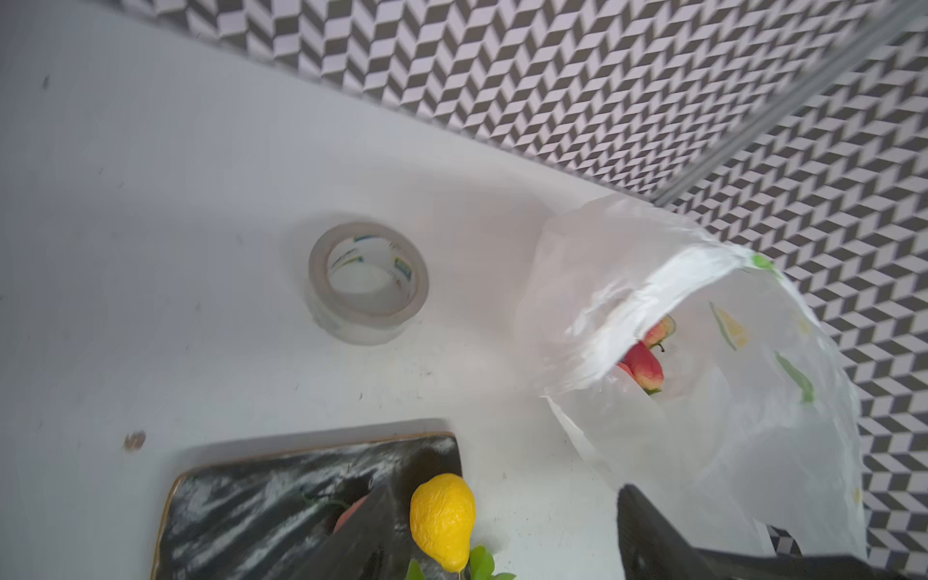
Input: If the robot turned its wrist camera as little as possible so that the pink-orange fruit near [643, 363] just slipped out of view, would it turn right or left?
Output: Left.
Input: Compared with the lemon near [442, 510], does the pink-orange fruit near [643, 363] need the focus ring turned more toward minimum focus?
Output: No.
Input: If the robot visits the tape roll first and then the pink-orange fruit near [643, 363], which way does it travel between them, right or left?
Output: Right.
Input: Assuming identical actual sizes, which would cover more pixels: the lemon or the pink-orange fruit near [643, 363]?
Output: The lemon.
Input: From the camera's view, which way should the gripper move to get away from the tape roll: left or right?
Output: Right.
